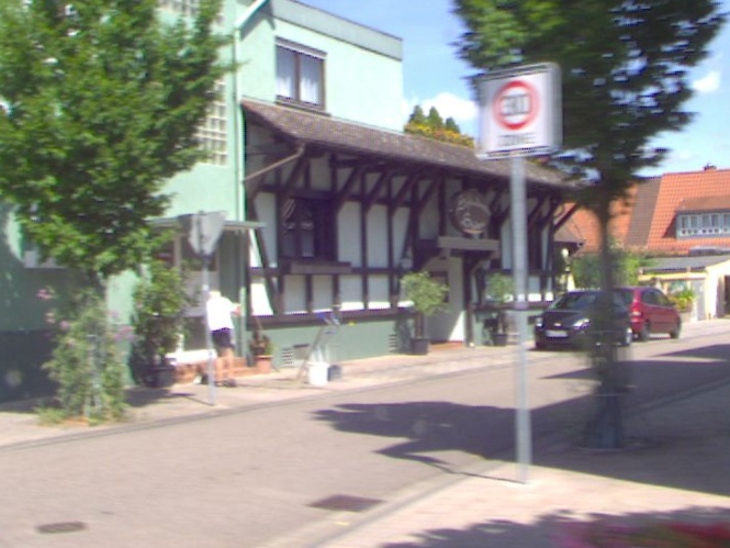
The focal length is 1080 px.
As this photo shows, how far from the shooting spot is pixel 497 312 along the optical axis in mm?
29793

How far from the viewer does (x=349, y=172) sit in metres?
24.4

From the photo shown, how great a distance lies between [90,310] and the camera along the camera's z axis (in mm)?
13790

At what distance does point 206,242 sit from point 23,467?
18.7 feet

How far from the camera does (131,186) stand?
13.4m

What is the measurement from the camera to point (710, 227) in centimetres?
6312

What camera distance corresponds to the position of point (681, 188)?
66.9 metres

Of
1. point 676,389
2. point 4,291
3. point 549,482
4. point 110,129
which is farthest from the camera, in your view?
point 676,389

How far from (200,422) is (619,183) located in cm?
679

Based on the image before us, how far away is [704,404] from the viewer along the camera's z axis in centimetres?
1428

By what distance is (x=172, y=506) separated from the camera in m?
8.17

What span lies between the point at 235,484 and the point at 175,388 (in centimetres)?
925

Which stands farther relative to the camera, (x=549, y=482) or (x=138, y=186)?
(x=138, y=186)

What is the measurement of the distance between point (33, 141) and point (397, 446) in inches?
234

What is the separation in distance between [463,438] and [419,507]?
3.72 metres

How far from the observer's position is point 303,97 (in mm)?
23385

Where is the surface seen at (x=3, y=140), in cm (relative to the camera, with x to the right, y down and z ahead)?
(-441, -157, 1313)

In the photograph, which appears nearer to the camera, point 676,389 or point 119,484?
point 119,484

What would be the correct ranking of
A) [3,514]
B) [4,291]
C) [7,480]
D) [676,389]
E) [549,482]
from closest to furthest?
[3,514] → [549,482] → [7,480] → [4,291] → [676,389]

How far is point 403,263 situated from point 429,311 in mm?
1313

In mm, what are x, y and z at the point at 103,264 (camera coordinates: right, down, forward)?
(-3331, -121, 13654)

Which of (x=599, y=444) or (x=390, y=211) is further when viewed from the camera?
(x=390, y=211)

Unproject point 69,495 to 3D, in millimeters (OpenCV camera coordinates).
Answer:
(-2399, 1731, 8653)
